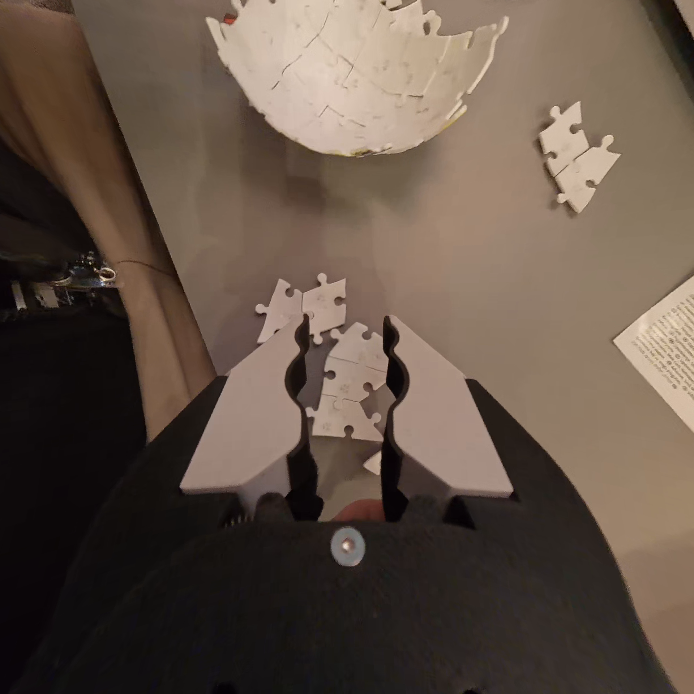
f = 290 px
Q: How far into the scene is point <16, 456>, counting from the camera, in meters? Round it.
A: About 0.13 meters
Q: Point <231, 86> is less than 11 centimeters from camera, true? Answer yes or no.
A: No
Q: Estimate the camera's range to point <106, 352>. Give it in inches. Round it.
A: About 7 inches
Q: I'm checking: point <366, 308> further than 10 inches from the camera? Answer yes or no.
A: No
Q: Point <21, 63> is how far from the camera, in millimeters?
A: About 188 millimeters
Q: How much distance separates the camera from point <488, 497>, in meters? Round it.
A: About 0.06 meters
